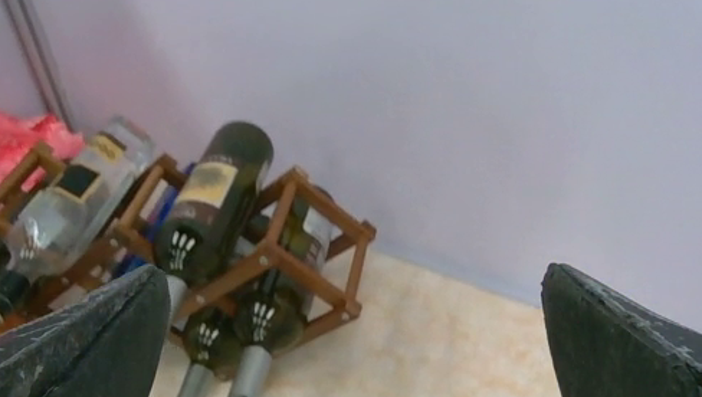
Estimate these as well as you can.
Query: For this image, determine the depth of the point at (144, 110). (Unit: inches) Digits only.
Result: 39.6
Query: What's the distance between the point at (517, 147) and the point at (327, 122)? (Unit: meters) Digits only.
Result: 0.258
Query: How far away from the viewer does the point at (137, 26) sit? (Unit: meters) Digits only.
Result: 0.899
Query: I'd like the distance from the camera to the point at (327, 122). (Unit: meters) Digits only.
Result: 0.838
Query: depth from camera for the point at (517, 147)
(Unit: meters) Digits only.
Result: 0.719
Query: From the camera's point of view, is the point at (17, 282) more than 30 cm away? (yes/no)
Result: Yes.
